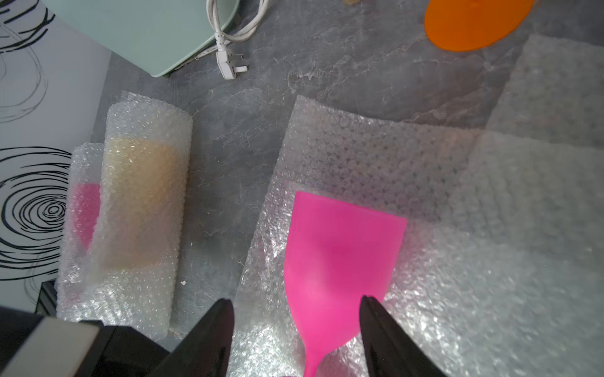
- fingertips → the bubble wrap tube near 131,270: 11 inches
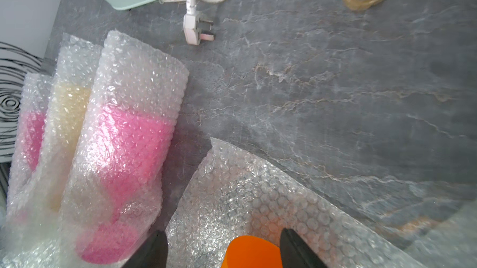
- fingertips → the bubble wrap tube near 113,195: 7 inches
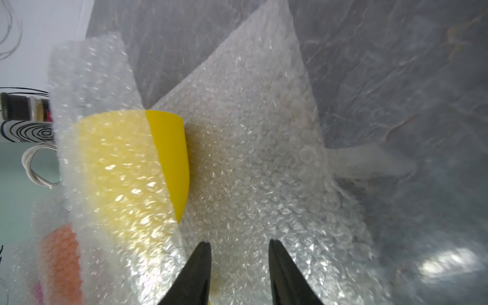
- fingertips → the bubble wrap tube near 265,192: 2 inches
